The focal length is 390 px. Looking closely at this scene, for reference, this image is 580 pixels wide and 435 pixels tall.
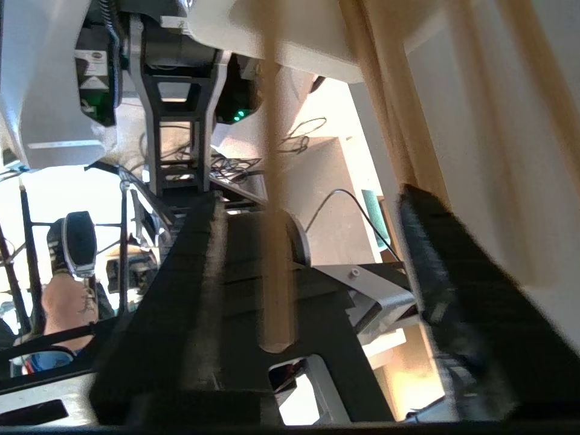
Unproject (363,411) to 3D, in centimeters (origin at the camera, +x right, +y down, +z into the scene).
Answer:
(6.8, 18.1, 36.3)

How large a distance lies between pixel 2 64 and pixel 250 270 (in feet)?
1.579

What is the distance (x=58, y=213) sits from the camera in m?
1.557

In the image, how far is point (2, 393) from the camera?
29.8 cm

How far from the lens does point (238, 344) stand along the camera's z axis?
37.1cm

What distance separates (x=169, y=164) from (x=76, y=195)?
3.078 ft

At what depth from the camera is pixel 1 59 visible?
0.544 m

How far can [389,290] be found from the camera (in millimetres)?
463

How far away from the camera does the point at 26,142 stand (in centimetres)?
70.3

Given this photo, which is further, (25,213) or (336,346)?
(25,213)

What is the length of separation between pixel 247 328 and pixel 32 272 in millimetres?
1348

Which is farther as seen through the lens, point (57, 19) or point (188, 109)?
point (188, 109)

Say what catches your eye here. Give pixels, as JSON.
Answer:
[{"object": "light-wood chopsticks", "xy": [400, 120]}]

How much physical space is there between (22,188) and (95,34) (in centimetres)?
105.3

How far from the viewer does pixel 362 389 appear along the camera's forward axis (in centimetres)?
37.5

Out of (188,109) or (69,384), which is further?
(188,109)

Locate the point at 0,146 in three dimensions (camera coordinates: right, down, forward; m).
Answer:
(-0.862, -0.211, 1.124)

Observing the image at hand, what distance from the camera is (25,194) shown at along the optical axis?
1.397 m
